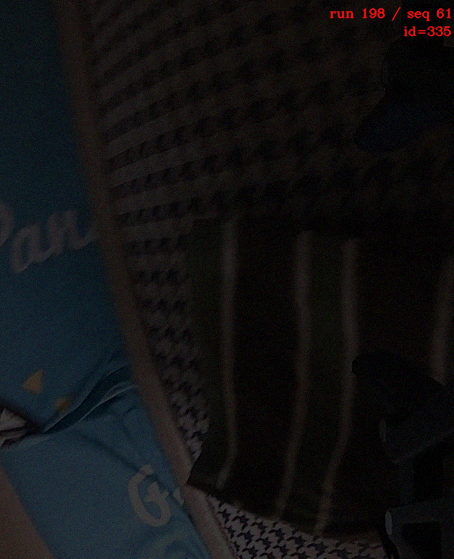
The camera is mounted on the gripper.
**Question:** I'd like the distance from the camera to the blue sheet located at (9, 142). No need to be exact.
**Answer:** 34 centimetres

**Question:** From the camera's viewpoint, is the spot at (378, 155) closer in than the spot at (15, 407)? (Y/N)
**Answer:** Y

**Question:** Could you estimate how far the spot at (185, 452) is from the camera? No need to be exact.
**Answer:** 40 centimetres

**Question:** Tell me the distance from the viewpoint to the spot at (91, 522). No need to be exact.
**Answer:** 39 centimetres

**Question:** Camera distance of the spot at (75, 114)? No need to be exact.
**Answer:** 36 centimetres

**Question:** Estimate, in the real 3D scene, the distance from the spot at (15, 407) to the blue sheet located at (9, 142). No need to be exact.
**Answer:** 24 centimetres

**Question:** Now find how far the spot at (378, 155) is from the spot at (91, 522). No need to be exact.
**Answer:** 44 centimetres

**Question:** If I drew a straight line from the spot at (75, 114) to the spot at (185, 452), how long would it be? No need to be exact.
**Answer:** 34 centimetres

